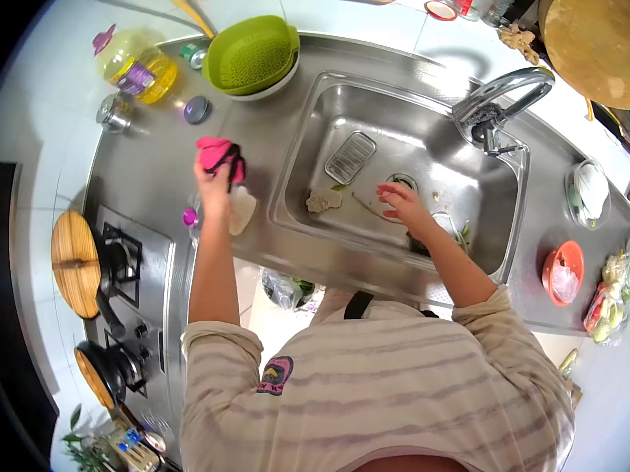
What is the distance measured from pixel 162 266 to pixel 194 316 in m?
0.32

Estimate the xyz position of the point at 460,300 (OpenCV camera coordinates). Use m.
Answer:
(0.242, 0.110, 0.347)

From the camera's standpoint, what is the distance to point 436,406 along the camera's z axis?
15.4 centimetres

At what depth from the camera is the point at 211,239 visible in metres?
0.38

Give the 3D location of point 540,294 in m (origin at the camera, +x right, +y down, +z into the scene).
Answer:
(0.621, 0.167, 0.443)

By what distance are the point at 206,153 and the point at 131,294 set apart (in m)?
0.55

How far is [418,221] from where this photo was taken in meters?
0.39

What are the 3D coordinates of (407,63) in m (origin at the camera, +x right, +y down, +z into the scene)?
(0.227, -0.455, 0.483)

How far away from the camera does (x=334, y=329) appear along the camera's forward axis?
0.29 metres

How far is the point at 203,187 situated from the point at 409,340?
0.41 m

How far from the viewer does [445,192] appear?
0.69 m

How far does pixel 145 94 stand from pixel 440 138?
930mm

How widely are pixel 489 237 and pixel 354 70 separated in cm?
60.8

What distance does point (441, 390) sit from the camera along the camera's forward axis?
0.17 meters

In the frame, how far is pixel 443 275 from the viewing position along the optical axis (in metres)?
0.38

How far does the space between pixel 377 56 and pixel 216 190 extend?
522 mm

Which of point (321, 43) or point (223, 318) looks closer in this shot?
point (223, 318)

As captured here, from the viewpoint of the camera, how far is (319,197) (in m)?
0.72

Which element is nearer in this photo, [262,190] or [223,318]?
[223,318]

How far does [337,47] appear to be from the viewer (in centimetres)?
52.7
